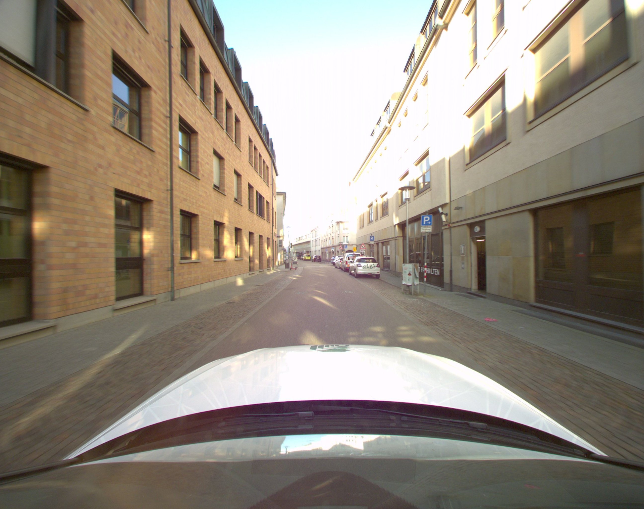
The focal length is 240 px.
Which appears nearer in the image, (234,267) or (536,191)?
(536,191)

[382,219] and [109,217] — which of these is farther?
[382,219]

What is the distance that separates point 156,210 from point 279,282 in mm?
7607

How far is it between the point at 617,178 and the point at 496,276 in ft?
13.2

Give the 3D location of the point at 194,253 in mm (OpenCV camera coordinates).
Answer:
(-6049, 9, 11041)

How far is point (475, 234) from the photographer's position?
30.4 ft

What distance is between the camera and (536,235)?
6566 millimetres

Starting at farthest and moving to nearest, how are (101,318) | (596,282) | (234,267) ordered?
(234,267) → (101,318) → (596,282)

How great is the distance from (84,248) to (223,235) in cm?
841

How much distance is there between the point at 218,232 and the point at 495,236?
13.3 m

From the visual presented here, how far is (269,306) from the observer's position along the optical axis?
7483 millimetres

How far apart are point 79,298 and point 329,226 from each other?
2038 inches

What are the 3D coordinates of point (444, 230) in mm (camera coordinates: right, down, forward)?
(5674, -1066, 11581)

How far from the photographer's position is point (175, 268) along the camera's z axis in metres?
9.20

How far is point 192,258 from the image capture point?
1102 cm

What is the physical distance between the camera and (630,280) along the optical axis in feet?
15.7

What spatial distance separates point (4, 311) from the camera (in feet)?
15.3

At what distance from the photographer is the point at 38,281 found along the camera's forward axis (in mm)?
5033

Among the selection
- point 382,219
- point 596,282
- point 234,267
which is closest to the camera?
point 596,282

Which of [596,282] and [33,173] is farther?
[596,282]

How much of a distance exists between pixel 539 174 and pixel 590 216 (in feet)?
4.97

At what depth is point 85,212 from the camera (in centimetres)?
573

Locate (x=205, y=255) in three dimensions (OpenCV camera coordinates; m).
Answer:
(-5.83, 0.10, 11.64)
